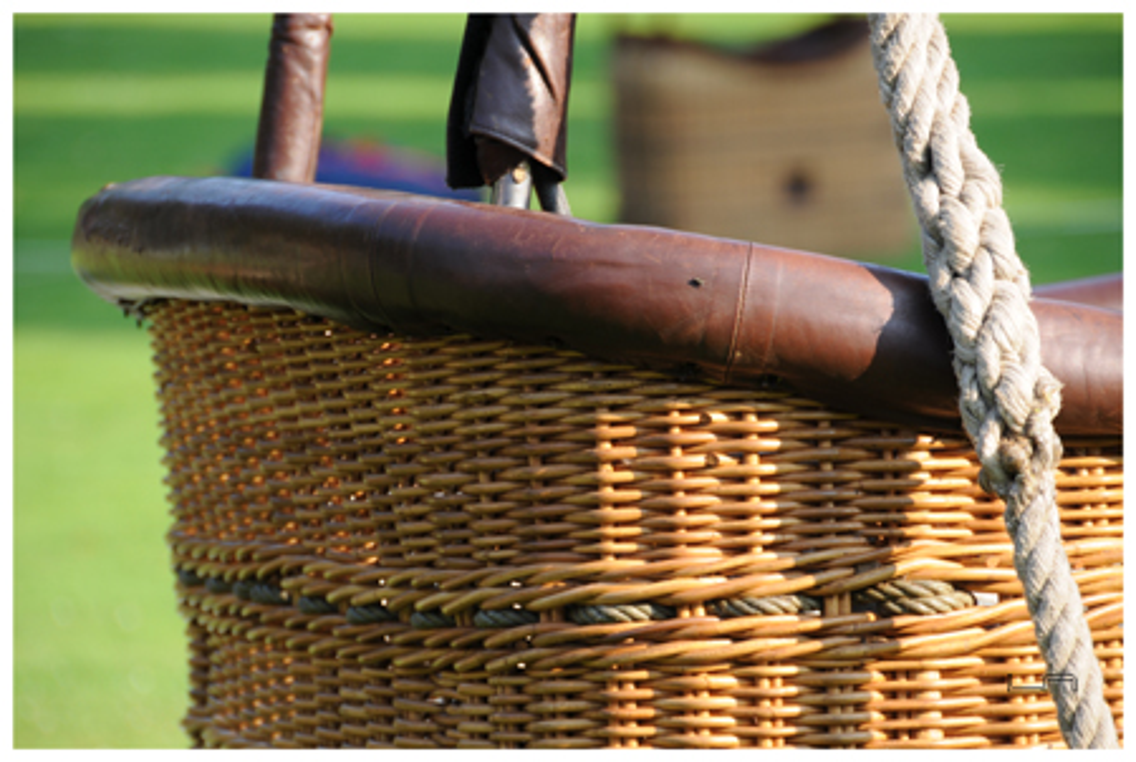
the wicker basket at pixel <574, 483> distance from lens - 1.44 m
